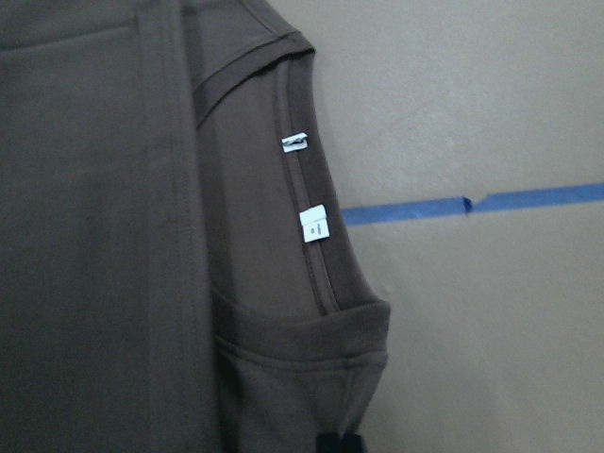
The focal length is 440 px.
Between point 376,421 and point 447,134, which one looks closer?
point 376,421

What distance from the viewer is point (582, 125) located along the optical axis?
24.0cm

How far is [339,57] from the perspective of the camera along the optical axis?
0.890 ft

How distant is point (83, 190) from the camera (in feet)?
0.820

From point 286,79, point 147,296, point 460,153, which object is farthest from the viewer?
point 286,79

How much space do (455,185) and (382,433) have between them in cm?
12.8

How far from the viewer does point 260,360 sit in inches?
7.32

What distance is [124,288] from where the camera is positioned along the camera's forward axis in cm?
22.3

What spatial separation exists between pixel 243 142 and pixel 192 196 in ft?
0.143

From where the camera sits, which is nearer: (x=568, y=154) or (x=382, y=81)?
(x=568, y=154)

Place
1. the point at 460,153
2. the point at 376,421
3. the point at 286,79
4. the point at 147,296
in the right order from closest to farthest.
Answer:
the point at 376,421
the point at 147,296
the point at 460,153
the point at 286,79

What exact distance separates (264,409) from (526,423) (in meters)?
0.111

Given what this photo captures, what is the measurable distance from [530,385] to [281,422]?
0.361 feet

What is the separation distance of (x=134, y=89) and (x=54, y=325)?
0.485 ft

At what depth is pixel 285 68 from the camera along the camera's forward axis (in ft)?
0.864

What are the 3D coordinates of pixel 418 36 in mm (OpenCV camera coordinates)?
(72, -118, 274)

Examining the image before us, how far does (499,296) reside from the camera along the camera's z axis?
0.679 ft

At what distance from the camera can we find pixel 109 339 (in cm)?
21.4

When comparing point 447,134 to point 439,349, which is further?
point 447,134

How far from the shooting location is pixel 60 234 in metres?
0.240

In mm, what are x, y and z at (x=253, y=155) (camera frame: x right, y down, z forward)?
(-28, -39, 244)

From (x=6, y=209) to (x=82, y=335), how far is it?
92 mm

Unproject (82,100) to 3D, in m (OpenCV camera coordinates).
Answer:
(-0.140, -0.079, 0.277)
